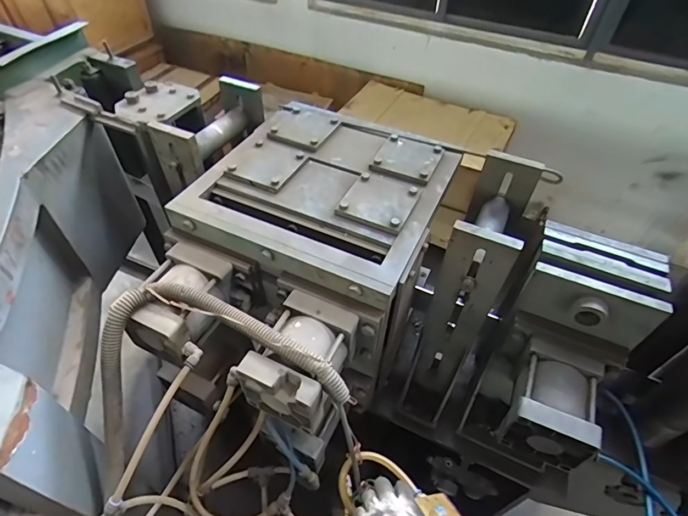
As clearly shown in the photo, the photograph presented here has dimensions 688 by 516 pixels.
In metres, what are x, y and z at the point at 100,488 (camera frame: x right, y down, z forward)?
(-0.459, 0.435, 0.767)

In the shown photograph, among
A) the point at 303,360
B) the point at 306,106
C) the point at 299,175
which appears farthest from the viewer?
the point at 306,106

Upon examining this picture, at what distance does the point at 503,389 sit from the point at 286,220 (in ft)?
2.085

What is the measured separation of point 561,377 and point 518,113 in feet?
3.015

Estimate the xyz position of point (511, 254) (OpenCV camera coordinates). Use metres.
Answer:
(0.279, -0.005, 0.679)

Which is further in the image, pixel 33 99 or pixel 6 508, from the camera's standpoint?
pixel 33 99

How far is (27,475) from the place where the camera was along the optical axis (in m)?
0.604

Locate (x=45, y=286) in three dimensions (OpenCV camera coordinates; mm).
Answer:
(-674, 64, 920)

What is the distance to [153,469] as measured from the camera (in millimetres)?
1467

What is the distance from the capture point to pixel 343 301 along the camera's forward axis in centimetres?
72.2

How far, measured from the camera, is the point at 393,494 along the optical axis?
1.805 feet

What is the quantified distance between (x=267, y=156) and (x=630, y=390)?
0.942m

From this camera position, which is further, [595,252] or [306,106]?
[306,106]

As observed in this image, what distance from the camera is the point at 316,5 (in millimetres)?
1558

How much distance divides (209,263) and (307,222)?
0.654 ft

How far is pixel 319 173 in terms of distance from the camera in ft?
2.836

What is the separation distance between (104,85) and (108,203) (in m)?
0.313

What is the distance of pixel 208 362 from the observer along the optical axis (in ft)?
2.936

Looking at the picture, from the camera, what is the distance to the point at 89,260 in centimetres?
99.4

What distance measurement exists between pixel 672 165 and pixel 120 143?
5.388ft

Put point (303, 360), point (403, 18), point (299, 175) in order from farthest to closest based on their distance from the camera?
point (403, 18), point (299, 175), point (303, 360)

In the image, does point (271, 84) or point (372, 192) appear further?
point (271, 84)

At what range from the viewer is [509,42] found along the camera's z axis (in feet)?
3.419
